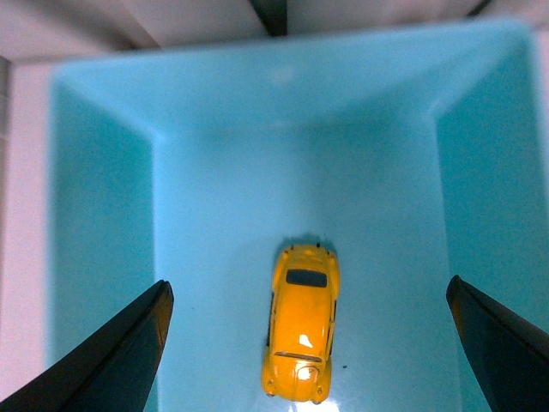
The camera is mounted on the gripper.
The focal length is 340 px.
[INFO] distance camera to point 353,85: 0.20 metres
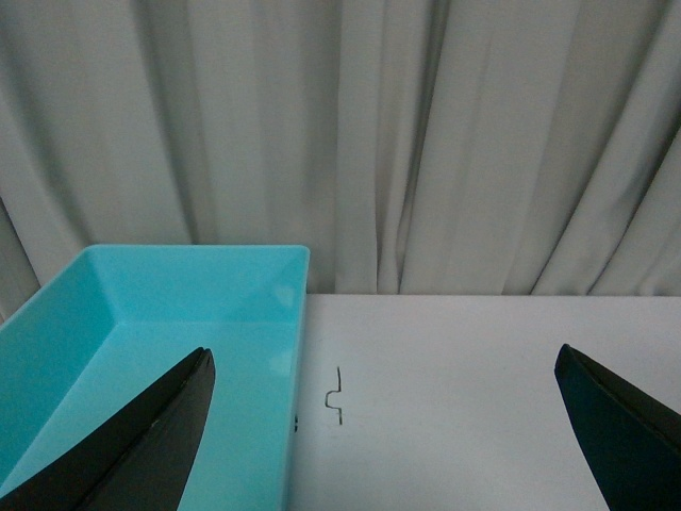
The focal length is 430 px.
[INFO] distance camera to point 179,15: 0.39 metres
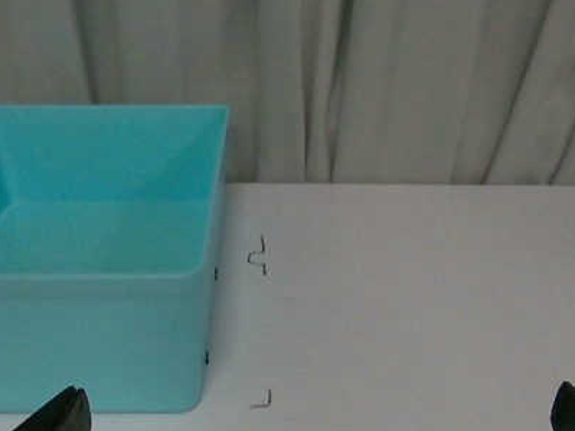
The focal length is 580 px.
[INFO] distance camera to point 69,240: 0.55 metres
